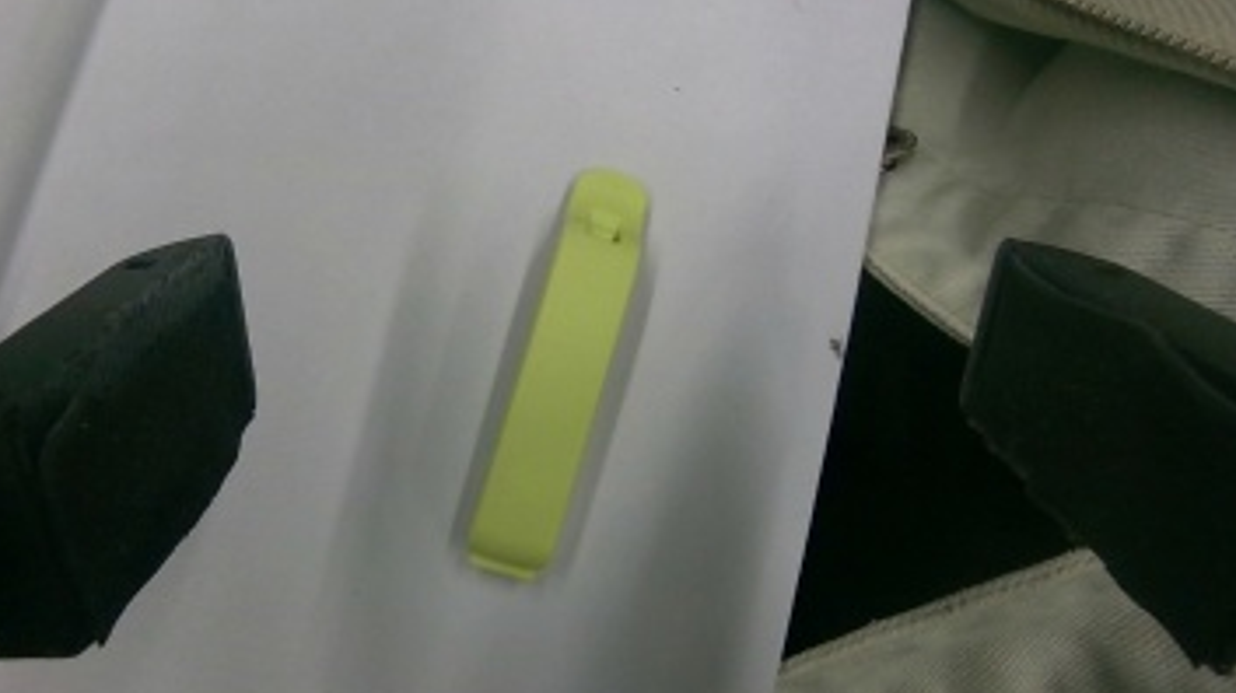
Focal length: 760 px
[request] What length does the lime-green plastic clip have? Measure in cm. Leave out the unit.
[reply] 6.7
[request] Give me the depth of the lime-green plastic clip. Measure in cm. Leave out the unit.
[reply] 12.6
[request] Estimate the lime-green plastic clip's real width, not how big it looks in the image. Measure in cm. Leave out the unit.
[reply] 1.3
